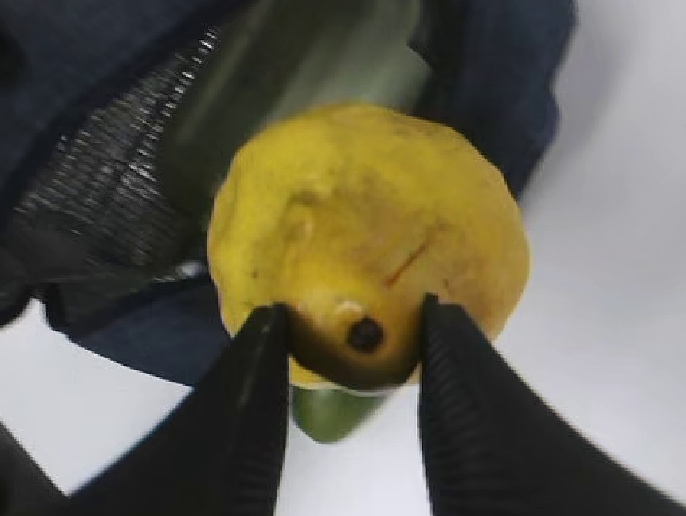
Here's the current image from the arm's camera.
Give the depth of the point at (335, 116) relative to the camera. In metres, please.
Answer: 0.152
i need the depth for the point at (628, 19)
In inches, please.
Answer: 13.1
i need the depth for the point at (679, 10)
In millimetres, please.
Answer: 328
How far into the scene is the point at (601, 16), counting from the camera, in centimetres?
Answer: 33.7
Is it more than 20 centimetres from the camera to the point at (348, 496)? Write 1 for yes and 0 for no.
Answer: 1
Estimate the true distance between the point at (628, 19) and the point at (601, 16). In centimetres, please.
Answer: 1.3
